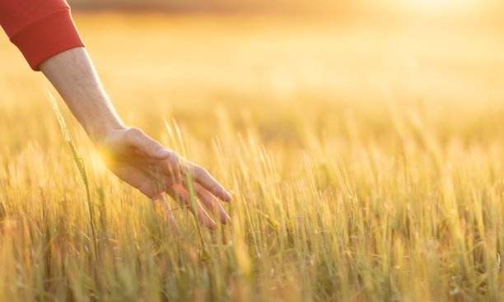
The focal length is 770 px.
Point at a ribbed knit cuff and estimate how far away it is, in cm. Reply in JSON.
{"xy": [47, 37], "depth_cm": 102.1}
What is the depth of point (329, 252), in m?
0.960
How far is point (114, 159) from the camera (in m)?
1.024
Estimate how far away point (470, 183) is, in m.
1.136
